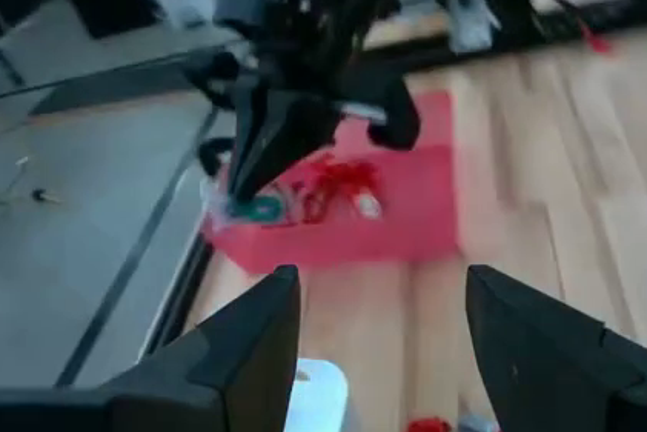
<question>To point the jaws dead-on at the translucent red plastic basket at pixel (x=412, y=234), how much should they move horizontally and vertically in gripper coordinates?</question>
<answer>right: 5.4 cm, down: 12.8 cm</answer>
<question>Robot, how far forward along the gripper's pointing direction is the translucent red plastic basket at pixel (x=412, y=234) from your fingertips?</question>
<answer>31.3 cm</answer>
